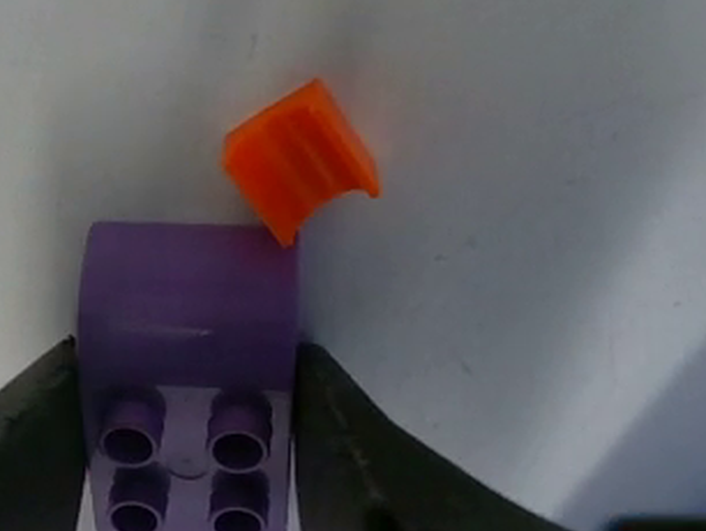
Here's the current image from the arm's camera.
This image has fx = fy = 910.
Q: Less than 26 cm from the camera: is that where the spot at pixel (467,449) is? Answer yes or no.
A: Yes
Q: Less than 24 cm from the camera: is that where the spot at pixel (372,278) is? Answer yes or no.
A: Yes
Q: Less than 6.4 cm from the camera: is that where the spot at pixel (250,215) is? Answer yes or no.
A: No
Q: Less than 8 cm from the camera: is that where the spot at pixel (14,259) is? Answer yes or no.
A: No
Q: Less than 6.5 cm from the camera: is that where the spot at pixel (522,370) is? Answer yes or no.
A: No
Q: Less than 20 cm from the camera: is that where the spot at pixel (347,432) is? Answer yes or no.
A: Yes
Q: Could you tell me how far apart the spot at pixel (14,259) and the spot at pixel (347,432) really are? Report lengths in centimeters. Just the number.
A: 6.5
Q: Depth of the spot at pixel (234,416) from the viewer? Report lengths in centimeters. Just the number.
A: 13.1
